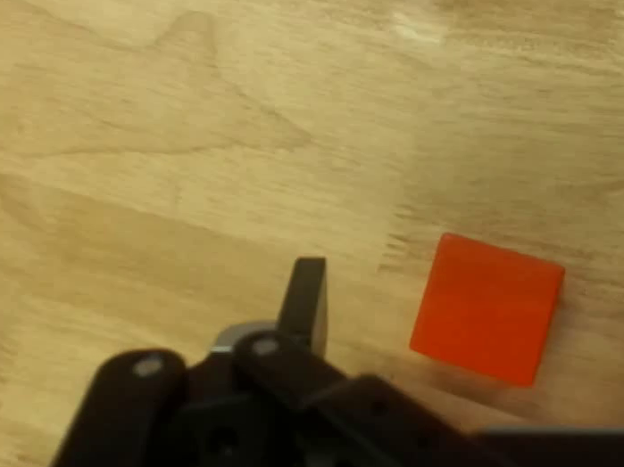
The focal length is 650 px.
Would you mind estimating how wide the red block is?

Side to side, the width of the red block is about 3.3 cm.

